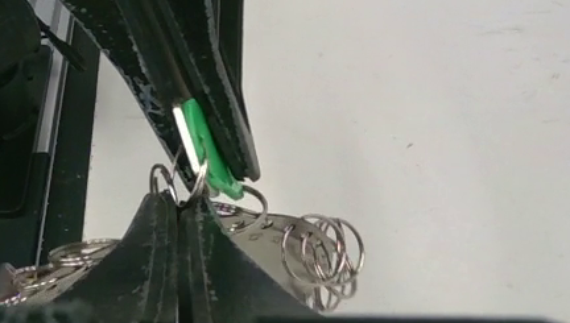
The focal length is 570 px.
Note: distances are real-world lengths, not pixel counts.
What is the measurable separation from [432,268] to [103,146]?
0.905 feet

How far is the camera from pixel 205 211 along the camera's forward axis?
0.412ft

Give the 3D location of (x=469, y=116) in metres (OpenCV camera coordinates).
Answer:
(0.160, -0.041, 0.542)

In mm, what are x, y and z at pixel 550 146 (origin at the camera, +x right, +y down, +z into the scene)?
(222, -13, 529)

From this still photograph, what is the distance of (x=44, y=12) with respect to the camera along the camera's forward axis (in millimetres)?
570

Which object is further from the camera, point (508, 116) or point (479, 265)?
point (508, 116)

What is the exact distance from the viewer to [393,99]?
0.545m

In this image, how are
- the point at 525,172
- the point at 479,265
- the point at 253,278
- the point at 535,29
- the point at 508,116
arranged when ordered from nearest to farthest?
the point at 253,278 < the point at 479,265 < the point at 525,172 < the point at 508,116 < the point at 535,29

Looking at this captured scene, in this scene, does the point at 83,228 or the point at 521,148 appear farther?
the point at 521,148

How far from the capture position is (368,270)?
16.92 inches

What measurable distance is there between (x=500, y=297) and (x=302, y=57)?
27.4 centimetres

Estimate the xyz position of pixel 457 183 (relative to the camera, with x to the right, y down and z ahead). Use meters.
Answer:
(0.135, 0.018, 0.490)

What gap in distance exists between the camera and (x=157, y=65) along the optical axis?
137mm

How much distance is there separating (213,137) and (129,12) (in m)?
0.039

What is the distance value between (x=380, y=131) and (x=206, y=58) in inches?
15.50

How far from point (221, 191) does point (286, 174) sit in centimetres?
32.8

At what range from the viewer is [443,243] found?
454mm

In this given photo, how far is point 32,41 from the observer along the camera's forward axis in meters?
0.406

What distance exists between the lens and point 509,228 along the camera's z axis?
0.469 m

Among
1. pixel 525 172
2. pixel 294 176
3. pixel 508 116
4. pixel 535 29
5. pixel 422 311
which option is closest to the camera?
pixel 422 311

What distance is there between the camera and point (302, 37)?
23.18 inches

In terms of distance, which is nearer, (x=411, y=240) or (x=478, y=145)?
(x=411, y=240)
